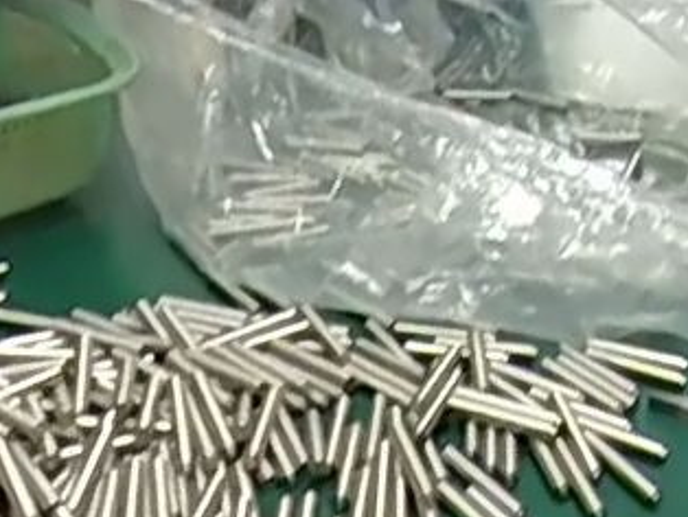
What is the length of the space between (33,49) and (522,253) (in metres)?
0.41

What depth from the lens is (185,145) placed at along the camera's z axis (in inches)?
30.64

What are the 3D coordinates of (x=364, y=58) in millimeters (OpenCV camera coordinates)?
(15, -146, 895)

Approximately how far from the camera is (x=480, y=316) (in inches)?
23.28

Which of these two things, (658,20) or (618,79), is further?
(618,79)

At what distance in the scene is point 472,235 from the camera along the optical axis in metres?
0.58

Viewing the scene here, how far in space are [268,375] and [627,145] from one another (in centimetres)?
38.0

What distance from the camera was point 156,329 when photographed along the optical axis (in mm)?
586

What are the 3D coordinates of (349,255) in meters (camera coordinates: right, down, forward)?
(0.003, -0.002, 0.649)

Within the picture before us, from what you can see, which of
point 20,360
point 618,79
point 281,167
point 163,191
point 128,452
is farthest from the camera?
point 618,79

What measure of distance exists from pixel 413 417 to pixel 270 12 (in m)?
0.37

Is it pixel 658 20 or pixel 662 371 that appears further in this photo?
pixel 658 20

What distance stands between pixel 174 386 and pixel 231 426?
3.4 cm

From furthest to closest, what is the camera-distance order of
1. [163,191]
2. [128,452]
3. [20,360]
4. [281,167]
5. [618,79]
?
[618,79] > [281,167] > [163,191] > [20,360] > [128,452]

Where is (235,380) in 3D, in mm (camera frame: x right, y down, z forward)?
(-48, 54, 550)

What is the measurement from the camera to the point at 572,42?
0.93 m

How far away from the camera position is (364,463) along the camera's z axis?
501mm

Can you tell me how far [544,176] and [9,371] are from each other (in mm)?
260

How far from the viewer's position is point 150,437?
50.7cm

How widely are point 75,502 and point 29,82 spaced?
1.476 ft

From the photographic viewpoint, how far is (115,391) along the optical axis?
0.54 m

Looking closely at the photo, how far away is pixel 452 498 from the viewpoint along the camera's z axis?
0.48 m

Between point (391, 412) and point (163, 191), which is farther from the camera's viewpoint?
point (163, 191)
